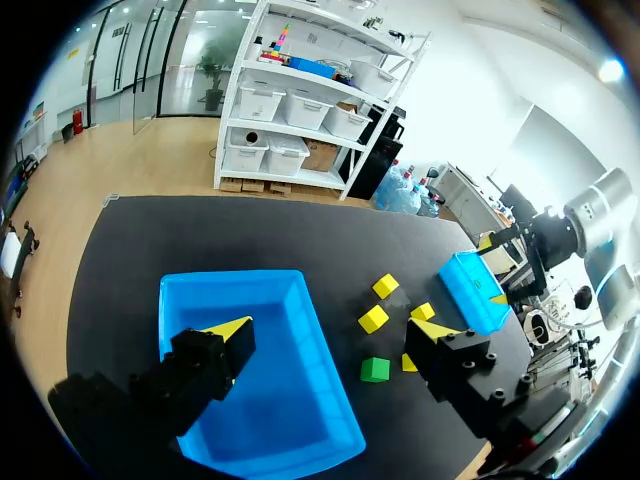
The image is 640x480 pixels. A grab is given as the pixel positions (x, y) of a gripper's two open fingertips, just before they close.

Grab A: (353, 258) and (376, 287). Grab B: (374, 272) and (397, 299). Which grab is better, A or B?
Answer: B

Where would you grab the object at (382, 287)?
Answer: [[373, 276], [395, 297]]

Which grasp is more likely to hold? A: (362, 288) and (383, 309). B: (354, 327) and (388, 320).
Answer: B

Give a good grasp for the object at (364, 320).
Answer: [[360, 307], [381, 333]]

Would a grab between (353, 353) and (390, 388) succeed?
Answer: Yes

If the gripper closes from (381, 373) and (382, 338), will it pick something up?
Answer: No

